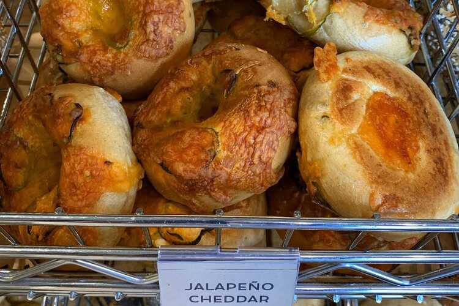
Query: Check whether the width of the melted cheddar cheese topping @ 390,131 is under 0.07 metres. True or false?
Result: True
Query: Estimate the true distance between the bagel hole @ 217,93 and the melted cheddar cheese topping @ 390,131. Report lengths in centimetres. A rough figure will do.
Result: 11
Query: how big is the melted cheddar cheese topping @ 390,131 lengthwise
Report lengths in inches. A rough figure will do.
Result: 2
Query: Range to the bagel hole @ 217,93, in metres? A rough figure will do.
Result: 0.38
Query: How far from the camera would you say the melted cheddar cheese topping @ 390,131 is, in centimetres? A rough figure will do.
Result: 36
